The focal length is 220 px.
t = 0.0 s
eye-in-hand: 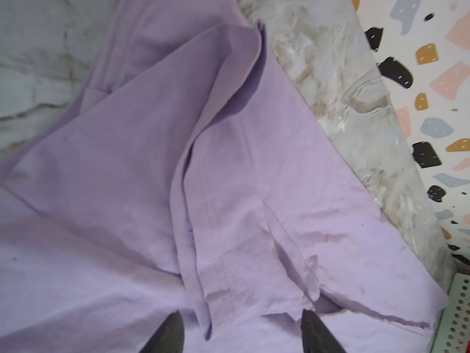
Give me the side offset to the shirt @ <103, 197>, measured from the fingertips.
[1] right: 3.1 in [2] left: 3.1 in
2
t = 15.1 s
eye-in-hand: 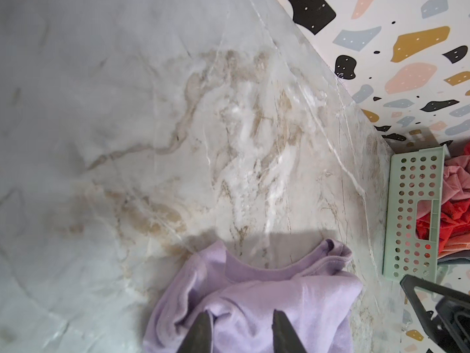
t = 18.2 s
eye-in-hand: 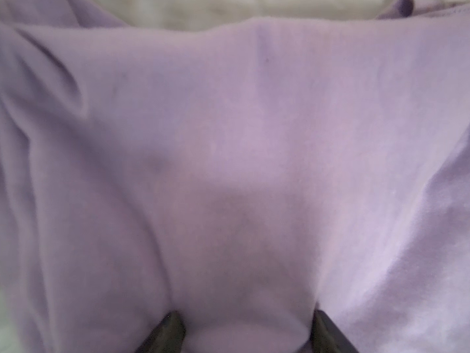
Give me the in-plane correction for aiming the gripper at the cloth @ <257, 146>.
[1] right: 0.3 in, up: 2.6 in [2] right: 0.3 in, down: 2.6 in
1
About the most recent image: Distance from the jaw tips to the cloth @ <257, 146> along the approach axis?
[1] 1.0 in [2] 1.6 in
1
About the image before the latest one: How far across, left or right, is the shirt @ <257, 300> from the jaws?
right: 0.4 in
